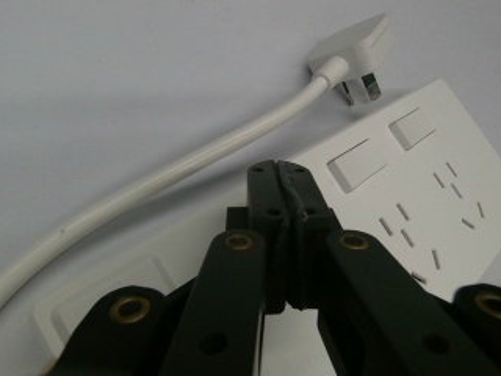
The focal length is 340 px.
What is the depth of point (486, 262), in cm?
14.9
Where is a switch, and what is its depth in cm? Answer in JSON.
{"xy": [356, 165], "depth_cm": 13.5}
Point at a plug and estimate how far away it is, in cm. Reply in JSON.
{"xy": [360, 43], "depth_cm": 15.0}
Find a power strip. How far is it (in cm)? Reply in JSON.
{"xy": [418, 185], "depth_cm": 14.7}
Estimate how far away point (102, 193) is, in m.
0.121
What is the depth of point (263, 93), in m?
0.165
